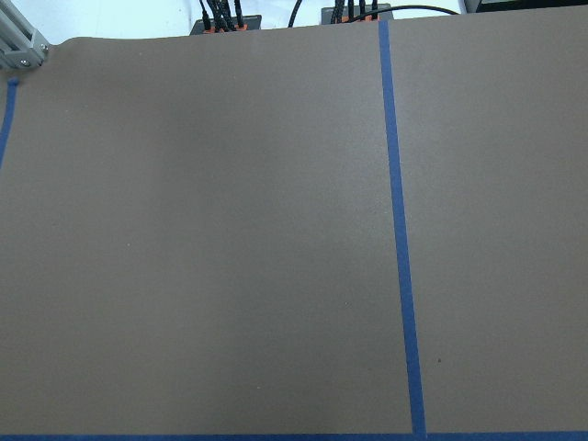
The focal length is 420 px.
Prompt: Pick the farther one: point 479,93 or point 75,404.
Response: Point 479,93, it's more distant.

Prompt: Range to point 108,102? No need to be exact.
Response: 45 cm.

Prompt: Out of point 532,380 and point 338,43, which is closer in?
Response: That's point 532,380.

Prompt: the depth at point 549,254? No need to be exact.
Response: Maybe 36 cm.

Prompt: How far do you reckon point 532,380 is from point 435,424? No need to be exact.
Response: The distance is about 8 cm.

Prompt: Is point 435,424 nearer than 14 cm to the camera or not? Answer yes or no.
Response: No

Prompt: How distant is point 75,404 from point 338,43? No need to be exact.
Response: I get 42 cm.

